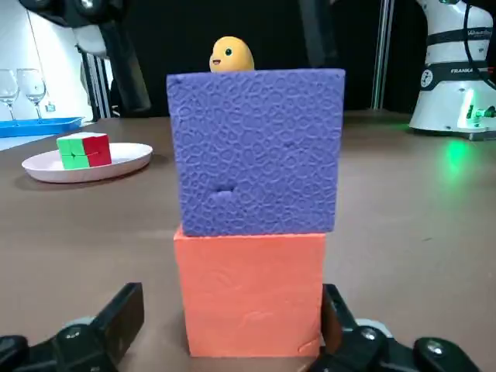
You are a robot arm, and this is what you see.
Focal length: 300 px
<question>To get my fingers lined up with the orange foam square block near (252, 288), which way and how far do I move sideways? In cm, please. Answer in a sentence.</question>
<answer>The lateral move that lines the hand up with the orange foam square block near (252, 288) is 1 cm to the right.</answer>
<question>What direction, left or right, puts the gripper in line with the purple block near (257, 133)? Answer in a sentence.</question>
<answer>For alignment with the purple block near (257, 133), the direction of travel is right.</answer>
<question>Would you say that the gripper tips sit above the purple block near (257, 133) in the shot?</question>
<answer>No.</answer>
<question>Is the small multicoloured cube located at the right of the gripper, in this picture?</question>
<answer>no</answer>
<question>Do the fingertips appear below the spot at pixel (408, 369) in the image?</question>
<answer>No.</answer>
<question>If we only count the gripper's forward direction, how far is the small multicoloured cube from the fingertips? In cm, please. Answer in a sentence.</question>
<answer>Along where the gripper points, the separation between its tips and the small multicoloured cube is 28 cm.</answer>
